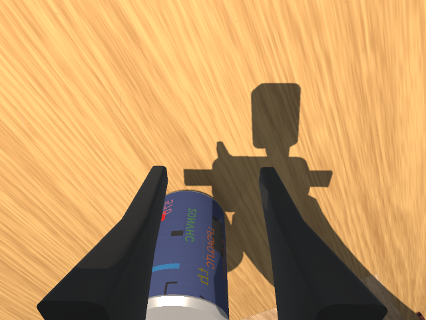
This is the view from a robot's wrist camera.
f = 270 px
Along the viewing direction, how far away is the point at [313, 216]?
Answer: 28.1cm
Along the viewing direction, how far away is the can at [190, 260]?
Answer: 19.4cm
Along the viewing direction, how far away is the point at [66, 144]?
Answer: 23.3cm
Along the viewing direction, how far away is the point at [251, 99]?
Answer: 21.0cm
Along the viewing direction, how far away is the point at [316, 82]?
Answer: 20.3cm
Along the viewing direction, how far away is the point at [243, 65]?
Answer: 19.6cm
